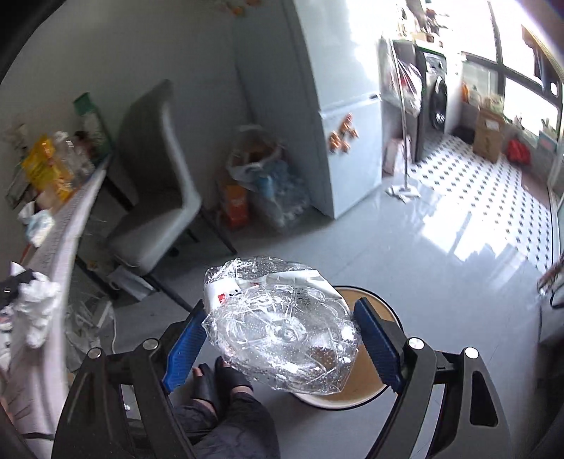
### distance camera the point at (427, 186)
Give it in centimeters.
Roughly 111.4 centimeters from the viewpoint.

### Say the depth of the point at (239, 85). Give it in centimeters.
That's 90.7 centimeters.

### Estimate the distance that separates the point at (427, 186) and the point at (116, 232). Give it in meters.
Approximately 1.715 meters.

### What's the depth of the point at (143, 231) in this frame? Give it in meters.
It's about 0.690 meters away.

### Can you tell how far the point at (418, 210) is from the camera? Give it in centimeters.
That's 101.3 centimeters.

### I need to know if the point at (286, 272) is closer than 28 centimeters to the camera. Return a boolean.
True

